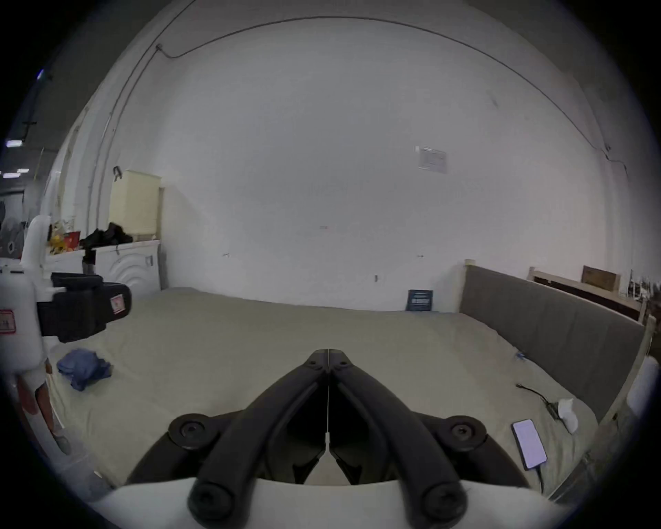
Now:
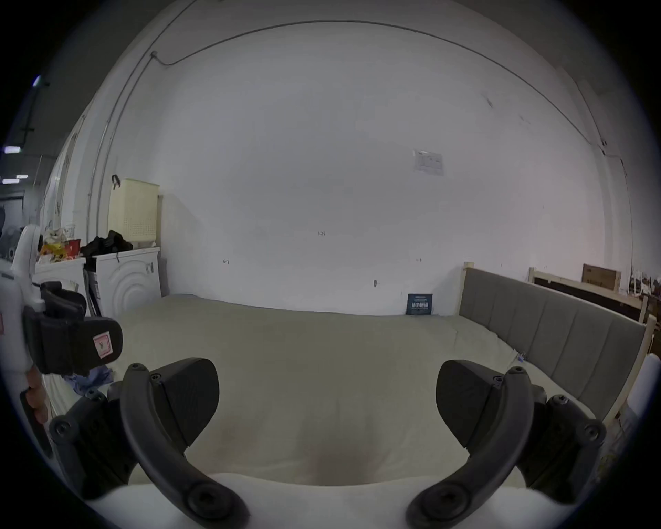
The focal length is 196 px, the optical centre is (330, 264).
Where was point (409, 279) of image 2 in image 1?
[410, 275]
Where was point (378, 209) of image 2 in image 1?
[380, 204]
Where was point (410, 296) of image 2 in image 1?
[411, 291]
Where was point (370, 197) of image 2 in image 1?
[372, 192]
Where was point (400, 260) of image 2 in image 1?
[402, 256]
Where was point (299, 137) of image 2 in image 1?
[302, 131]
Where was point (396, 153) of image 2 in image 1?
[399, 149]
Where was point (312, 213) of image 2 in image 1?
[314, 206]
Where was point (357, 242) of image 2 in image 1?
[358, 237]
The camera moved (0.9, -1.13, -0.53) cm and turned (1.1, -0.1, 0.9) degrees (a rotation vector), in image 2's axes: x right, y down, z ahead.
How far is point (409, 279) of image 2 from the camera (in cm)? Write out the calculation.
Same point in image 1: (410, 275)
Lens distortion: small
Corrected for the turn = (410, 275) rotated by (-1.1, 0.1, -0.9) degrees = (411, 278)
Shift in x = 411 - 409 = 2 px, too small to triangulate
Depth: about 115.7 cm
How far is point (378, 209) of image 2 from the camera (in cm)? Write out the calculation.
Same point in image 1: (380, 204)
Lens distortion: small
Corrected for the turn = (380, 204) rotated by (-1.1, 0.1, -0.9) degrees = (379, 207)
Shift in y = 207 - 209 = -2 px, too small to triangulate
Depth: about 112.1 cm
